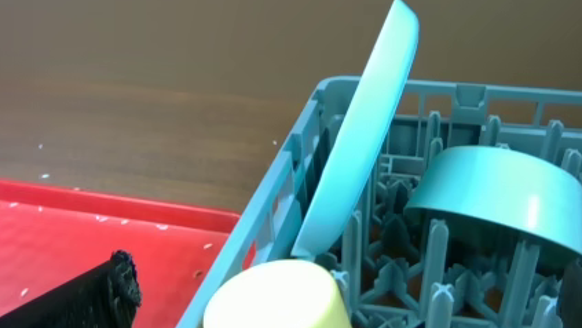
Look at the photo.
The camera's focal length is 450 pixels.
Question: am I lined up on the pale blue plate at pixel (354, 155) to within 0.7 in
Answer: No

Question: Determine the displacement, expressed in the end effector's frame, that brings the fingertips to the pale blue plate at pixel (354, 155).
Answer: Right: 0.1 in, then down: 1.3 in, then forward: 4.5 in

